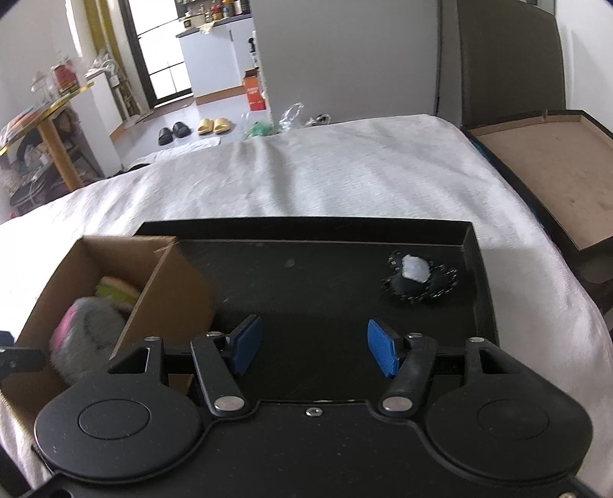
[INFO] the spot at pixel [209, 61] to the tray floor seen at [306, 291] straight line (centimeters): 255.0
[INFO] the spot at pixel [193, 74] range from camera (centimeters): 200.9
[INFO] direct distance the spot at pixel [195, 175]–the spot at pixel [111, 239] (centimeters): 28.2
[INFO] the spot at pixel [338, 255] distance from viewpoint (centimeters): 29.0
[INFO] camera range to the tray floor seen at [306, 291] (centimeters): 26.7
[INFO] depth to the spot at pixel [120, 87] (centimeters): 206.0
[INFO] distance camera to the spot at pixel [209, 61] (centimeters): 193.9
